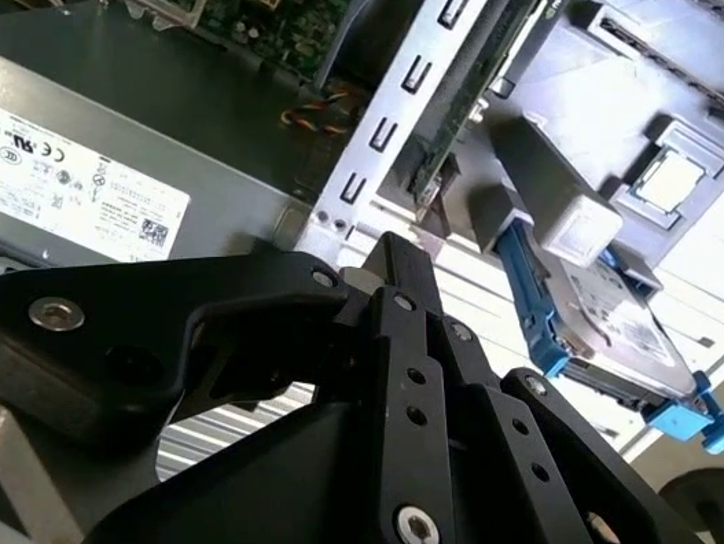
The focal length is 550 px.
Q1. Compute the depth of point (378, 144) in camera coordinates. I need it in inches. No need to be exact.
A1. Approx. 7 inches

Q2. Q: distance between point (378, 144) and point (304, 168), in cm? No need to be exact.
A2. Approx. 6 centimeters

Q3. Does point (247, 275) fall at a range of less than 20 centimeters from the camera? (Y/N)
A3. Y

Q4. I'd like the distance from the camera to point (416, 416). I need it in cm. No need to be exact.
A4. Approx. 8 centimeters

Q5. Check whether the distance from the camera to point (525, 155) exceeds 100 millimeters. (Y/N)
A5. Y

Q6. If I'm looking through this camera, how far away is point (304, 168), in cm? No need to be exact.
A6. Approx. 24 centimeters

